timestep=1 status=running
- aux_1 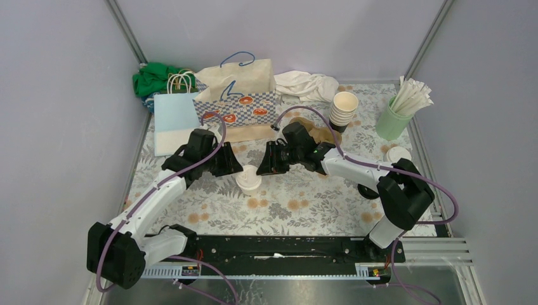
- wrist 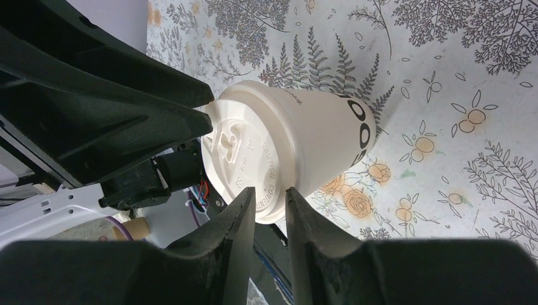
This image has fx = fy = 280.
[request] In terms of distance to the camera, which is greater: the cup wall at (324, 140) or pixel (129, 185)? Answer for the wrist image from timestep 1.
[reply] Pixel (129, 185)
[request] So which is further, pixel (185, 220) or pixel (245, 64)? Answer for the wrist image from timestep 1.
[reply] Pixel (185, 220)
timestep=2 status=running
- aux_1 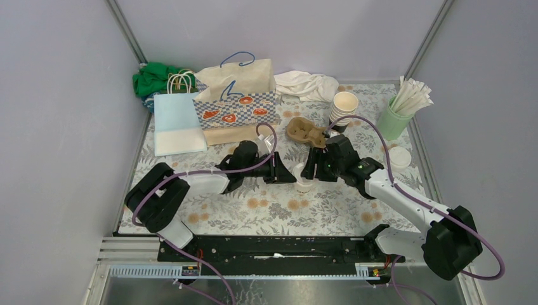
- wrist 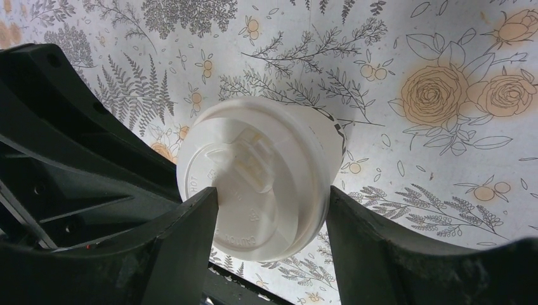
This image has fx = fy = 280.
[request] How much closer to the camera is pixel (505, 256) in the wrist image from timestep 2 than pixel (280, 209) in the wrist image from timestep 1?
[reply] 12.2 centimeters
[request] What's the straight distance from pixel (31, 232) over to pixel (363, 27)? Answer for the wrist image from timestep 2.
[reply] Approximately 24.6 centimeters
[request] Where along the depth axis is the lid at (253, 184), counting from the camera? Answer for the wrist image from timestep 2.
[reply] Approximately 13.0 centimeters
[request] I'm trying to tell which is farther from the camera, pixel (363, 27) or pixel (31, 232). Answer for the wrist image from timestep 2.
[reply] Pixel (363, 27)
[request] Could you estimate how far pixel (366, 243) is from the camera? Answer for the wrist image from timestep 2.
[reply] Approximately 8.3 centimeters
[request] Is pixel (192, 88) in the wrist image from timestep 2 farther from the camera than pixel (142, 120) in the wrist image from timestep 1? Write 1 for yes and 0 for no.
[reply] 1
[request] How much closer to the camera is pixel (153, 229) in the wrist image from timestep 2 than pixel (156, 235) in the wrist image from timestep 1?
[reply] 68.4 centimeters
